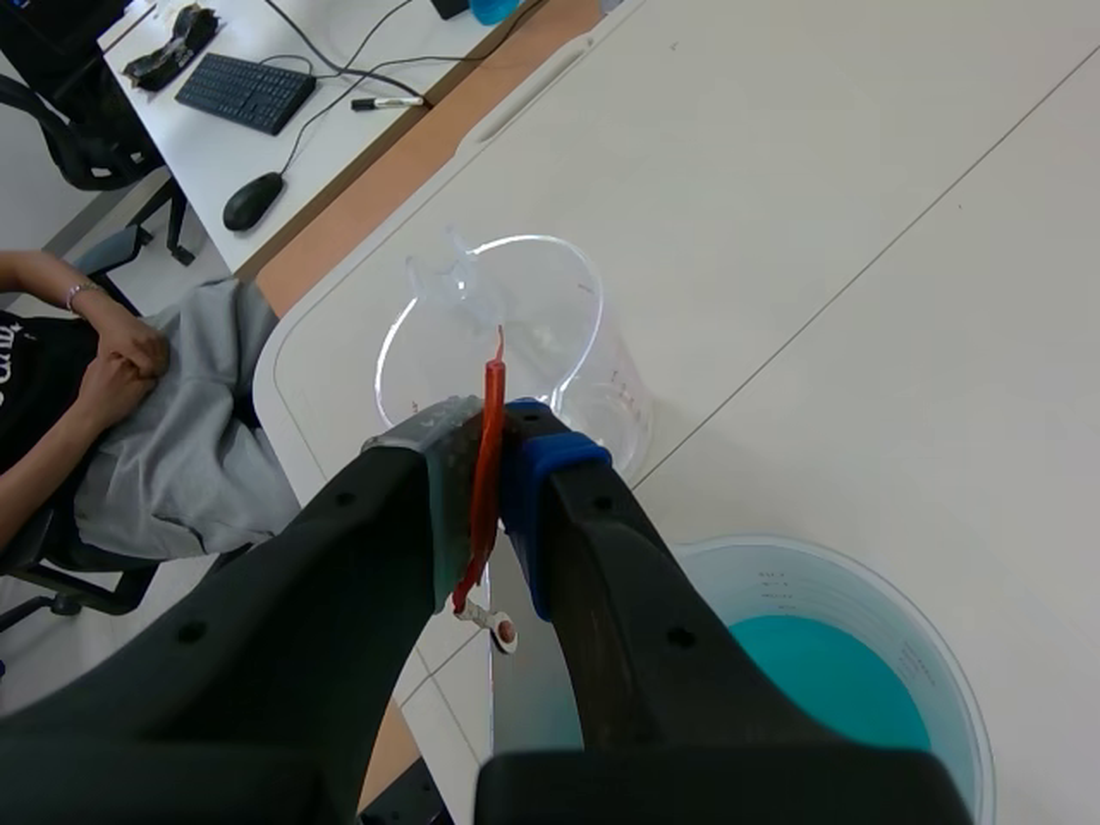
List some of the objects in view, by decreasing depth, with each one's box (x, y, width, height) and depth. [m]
- black office chair: [0, 76, 194, 190]; 2.214 m
- black keyboard: [175, 53, 141, 83]; 1.124 m
- black computer mouse: [223, 172, 62, 60]; 0.938 m
- black office chair: [0, 227, 248, 405]; 0.935 m
- clear plastic measuring jug: [375, 230, 276, 251]; 0.229 m
- clear container with blue liquid: [674, 536, 321, 289]; 0.207 m

